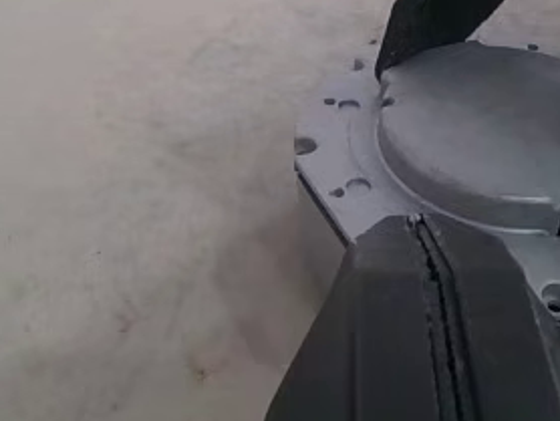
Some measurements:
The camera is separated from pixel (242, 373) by 16.8 cm.
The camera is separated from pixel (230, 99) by 23.9 cm.
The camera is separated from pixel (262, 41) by 26.4 cm.
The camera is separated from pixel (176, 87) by 24.7 cm.
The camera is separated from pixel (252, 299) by 18.2 cm.
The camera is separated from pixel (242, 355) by 17.1 cm.
